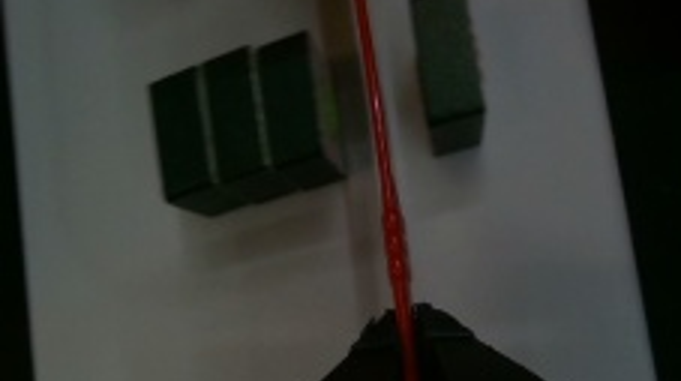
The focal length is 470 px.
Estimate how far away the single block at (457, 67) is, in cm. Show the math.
True size ~ 2.0 cm
Edges: (417, 74), (479, 64)
Size in pixels = sqrt((479 - 417)**2 + (74 - 64)**2) = 63 px
Depth = focal length * true size / size in pixels = 470 * 2.0 / 63 = 14.9 cm
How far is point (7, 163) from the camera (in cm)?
23.0
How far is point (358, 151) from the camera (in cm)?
19.9
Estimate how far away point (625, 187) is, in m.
0.184
